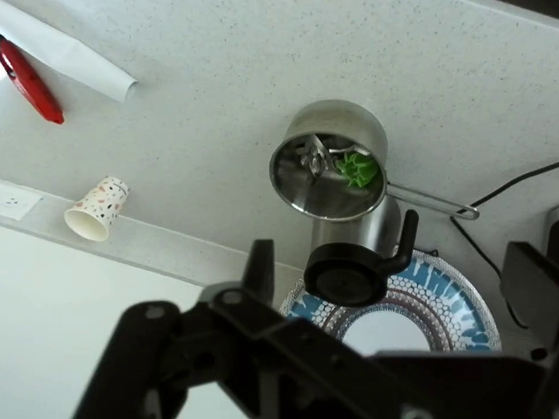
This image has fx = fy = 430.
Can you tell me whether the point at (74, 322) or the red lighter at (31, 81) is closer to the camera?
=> red lighter at (31, 81)
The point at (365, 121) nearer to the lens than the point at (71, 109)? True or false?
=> True
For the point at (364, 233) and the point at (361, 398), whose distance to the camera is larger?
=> point at (364, 233)
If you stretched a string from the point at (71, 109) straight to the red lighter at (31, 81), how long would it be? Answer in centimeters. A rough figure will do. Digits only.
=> 6
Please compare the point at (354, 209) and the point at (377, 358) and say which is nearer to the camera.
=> point at (377, 358)
